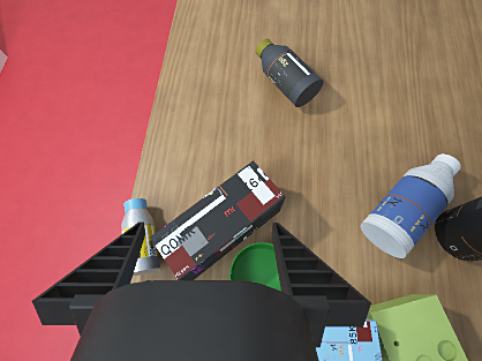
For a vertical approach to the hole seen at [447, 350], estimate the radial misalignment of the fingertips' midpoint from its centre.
Approximately 23.5 centimetres.

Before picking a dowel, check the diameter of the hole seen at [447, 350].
Approximately 1.9 centimetres.

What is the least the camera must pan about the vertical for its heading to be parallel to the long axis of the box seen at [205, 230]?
Approximately 55°.

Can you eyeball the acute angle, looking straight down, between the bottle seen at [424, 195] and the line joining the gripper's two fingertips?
Approximately 44°.

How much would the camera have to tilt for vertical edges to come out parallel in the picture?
Approximately 71°.

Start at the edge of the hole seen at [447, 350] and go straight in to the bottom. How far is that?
Approximately 0.6 centimetres.

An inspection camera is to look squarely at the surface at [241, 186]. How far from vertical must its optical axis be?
Approximately 0°.

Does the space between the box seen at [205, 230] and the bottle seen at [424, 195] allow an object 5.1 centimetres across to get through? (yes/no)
Yes.

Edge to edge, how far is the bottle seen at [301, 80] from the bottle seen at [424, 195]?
Approximately 17.0 centimetres.

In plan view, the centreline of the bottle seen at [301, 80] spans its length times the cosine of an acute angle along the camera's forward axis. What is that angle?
Approximately 32°.

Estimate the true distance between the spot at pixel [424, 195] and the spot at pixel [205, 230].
Approximately 26.0 centimetres.

